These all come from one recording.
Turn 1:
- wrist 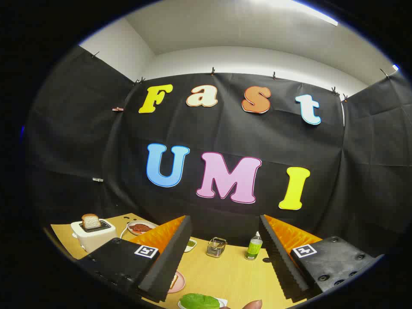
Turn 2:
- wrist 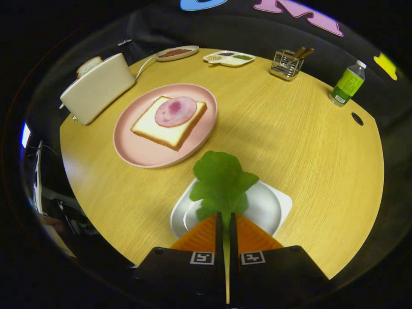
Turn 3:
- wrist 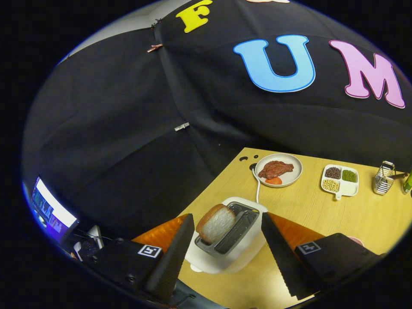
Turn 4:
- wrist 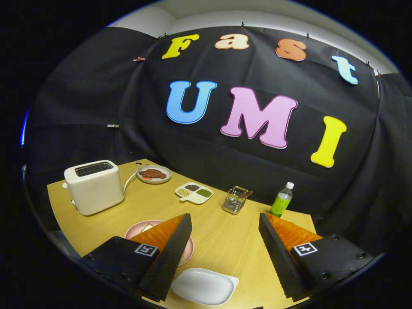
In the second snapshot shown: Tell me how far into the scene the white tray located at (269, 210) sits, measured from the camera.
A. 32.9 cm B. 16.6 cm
B
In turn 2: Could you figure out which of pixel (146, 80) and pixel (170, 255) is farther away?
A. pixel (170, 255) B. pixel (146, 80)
B
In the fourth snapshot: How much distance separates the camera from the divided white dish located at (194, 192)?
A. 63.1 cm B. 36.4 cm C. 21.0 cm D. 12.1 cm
A
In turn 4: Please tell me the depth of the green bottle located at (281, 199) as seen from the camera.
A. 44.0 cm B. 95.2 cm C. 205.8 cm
A
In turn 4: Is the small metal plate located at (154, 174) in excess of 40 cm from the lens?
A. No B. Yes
B
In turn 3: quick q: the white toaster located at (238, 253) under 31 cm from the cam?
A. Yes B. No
A
